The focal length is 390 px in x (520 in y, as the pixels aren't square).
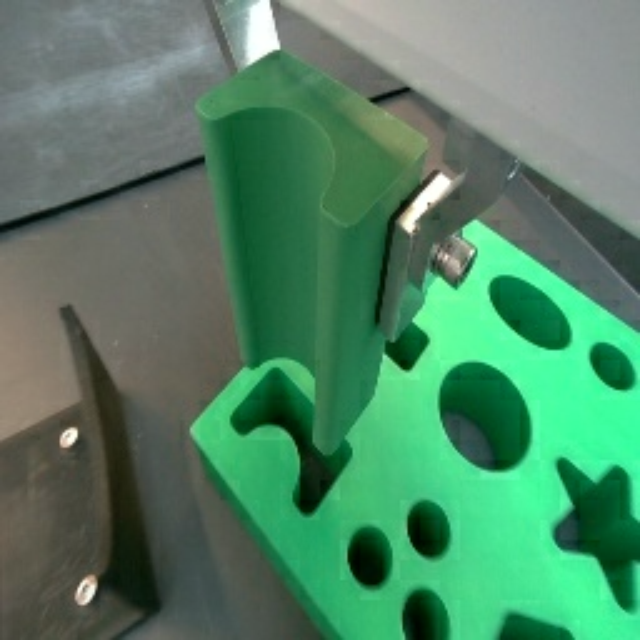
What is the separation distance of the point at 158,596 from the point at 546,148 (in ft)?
0.803

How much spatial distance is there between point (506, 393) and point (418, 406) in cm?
6.0

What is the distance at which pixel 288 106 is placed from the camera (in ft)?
0.388

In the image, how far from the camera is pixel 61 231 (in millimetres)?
353

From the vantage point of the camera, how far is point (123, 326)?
306 mm

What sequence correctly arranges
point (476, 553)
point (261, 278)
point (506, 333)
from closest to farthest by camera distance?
point (261, 278) → point (476, 553) → point (506, 333)

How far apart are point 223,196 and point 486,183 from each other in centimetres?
8.4

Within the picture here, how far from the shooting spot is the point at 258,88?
0.124 metres

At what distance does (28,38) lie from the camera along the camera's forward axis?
34.5 cm

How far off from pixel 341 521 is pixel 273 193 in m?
0.126

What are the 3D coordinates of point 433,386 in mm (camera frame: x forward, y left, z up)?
(230, -71, -29)

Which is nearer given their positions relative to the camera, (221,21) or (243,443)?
(221,21)

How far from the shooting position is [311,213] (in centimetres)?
13.4

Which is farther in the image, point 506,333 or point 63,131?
point 63,131

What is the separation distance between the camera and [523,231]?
366 millimetres

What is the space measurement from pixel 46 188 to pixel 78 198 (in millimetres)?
27

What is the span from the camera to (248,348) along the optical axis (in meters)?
0.183

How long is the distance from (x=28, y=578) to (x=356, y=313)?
0.228m

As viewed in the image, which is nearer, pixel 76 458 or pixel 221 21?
pixel 221 21

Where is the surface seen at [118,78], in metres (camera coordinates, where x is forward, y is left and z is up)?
(0.368, 0.185, 0.173)

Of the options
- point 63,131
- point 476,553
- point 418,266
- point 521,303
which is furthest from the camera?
point 63,131

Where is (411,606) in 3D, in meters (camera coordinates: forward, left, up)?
(0.195, -0.050, -0.108)

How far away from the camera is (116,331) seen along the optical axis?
303 mm
